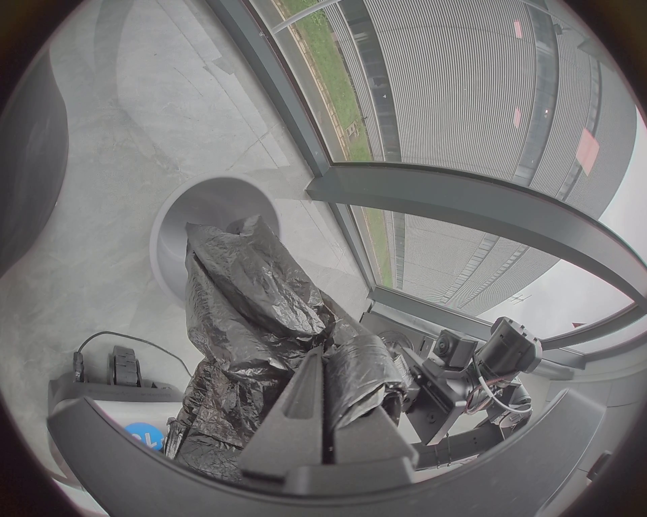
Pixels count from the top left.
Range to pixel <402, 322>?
I'd estimate 180.2cm.
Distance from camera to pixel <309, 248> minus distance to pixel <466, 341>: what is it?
About 67.4cm.
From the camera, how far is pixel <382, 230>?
Pixel <382, 230> sits about 96.2cm away.
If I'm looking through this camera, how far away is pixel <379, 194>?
About 51.7cm from the camera.
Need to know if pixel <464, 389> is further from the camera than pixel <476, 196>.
No
